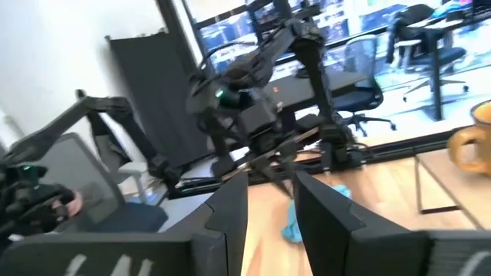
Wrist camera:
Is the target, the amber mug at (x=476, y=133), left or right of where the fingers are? right
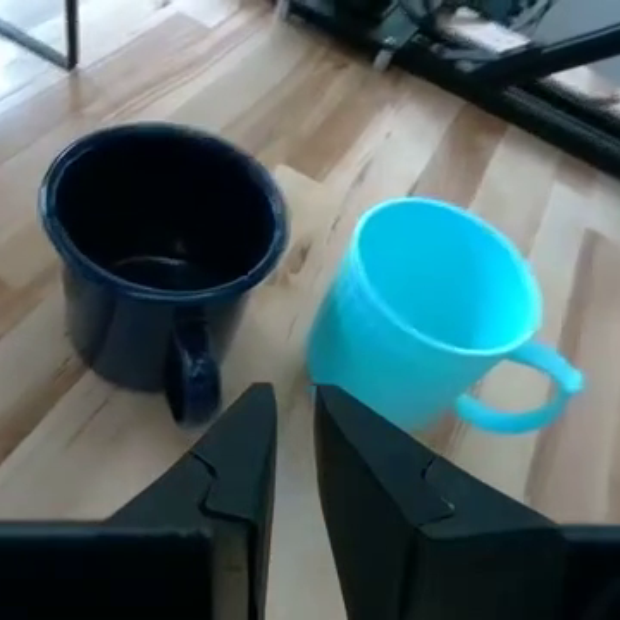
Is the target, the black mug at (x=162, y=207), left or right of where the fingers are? left
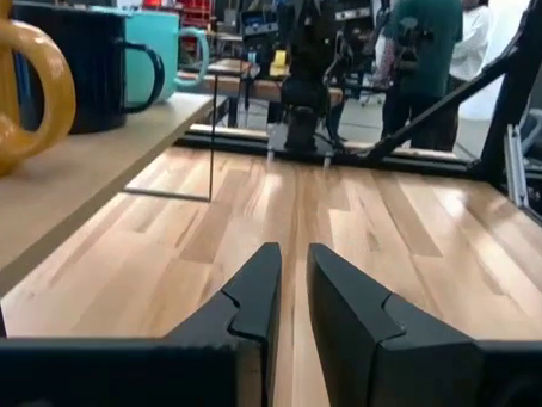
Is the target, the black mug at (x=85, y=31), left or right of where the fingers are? left
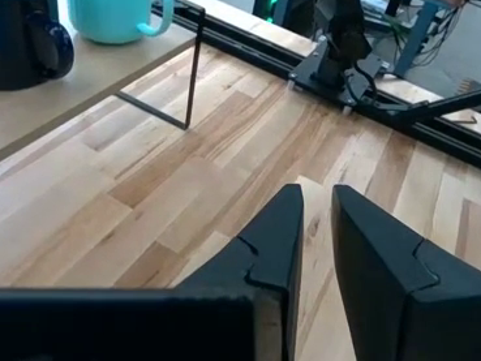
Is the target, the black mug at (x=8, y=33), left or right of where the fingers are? left
